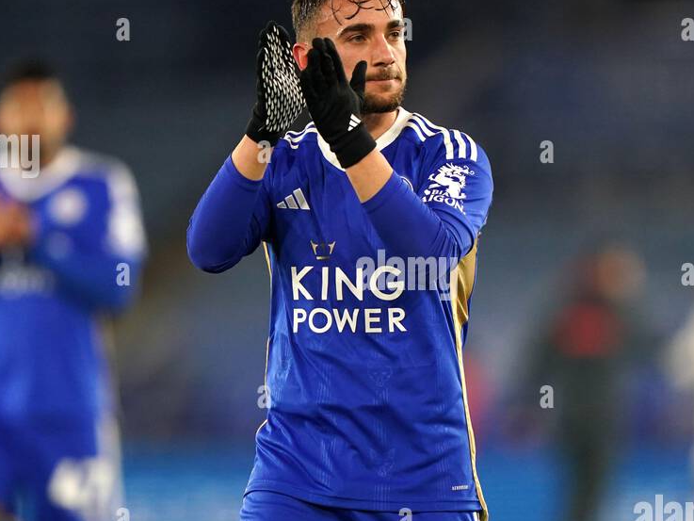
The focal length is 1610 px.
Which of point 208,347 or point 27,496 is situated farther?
point 208,347

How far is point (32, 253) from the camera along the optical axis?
20.4ft

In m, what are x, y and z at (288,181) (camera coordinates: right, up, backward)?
(-0.13, 0.17, -3.55)

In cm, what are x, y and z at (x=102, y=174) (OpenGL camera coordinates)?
(-98, 34, -650)

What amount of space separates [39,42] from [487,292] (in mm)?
5071

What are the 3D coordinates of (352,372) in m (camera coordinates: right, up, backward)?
(0.01, -0.24, -3.46)

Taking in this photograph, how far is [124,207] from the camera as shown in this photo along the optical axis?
21.0ft

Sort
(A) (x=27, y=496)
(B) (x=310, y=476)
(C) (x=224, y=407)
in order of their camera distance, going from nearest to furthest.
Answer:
(B) (x=310, y=476)
(A) (x=27, y=496)
(C) (x=224, y=407)

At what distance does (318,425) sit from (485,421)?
9.91 meters

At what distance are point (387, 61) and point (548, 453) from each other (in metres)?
9.05

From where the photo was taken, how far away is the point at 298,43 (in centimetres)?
368

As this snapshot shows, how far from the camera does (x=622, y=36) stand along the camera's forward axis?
15423 mm

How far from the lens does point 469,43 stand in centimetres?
1573

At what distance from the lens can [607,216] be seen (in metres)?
14.5

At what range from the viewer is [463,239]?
3401 millimetres

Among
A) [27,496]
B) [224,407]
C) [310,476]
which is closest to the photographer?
[310,476]

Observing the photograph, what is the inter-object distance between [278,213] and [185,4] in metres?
12.9

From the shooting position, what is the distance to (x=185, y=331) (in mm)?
14441

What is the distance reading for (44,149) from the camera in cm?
647

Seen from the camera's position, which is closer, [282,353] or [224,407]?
[282,353]

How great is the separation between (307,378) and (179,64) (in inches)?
516

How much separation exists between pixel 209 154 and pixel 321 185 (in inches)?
476

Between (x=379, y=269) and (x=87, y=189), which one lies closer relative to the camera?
(x=379, y=269)
